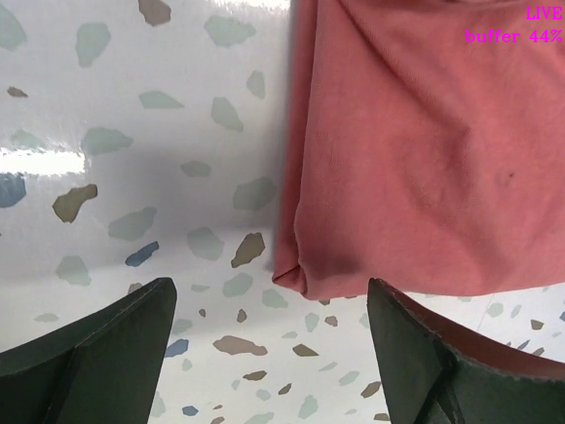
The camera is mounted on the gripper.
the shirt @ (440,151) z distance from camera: 6.0 inches
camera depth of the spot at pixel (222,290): 7.1 inches
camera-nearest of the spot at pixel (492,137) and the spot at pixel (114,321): the spot at pixel (114,321)
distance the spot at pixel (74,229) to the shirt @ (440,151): 5.9 inches
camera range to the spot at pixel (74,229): 5.9 inches
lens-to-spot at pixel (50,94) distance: 5.0 inches
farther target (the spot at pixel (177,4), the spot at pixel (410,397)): the spot at pixel (177,4)
